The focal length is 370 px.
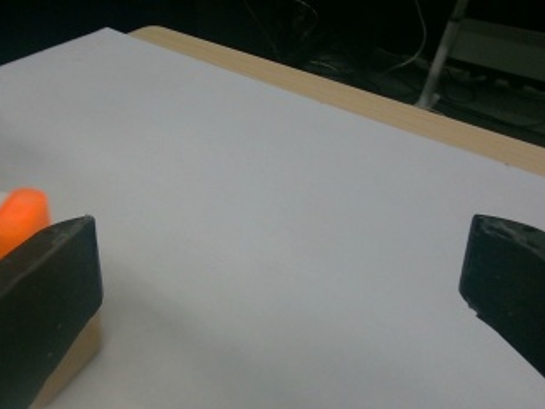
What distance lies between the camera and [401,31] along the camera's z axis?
1592mm

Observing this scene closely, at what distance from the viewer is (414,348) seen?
9.29 inches

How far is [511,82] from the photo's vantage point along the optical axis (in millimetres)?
1744

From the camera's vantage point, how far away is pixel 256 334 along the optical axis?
23.5 cm

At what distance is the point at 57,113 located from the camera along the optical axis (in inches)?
15.93

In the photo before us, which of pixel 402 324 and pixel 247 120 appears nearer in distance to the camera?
pixel 402 324

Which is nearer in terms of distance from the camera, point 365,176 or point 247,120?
point 365,176

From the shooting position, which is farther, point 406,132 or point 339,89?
point 339,89

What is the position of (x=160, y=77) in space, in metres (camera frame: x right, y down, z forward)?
(-0.146, -0.166, 0.474)

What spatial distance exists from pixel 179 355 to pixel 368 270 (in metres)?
0.144

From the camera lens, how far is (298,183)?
340 mm

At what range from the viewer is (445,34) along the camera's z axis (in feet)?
4.619

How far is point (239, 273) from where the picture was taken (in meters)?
0.267

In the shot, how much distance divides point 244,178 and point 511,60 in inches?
60.78

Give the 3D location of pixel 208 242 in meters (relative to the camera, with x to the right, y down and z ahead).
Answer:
(-0.050, 0.030, 0.285)

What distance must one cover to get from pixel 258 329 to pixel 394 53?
1700 mm

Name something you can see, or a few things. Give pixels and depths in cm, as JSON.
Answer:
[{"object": "orange marker", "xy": [16, 220], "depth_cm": 13.2}]

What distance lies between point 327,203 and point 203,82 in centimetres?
25.2
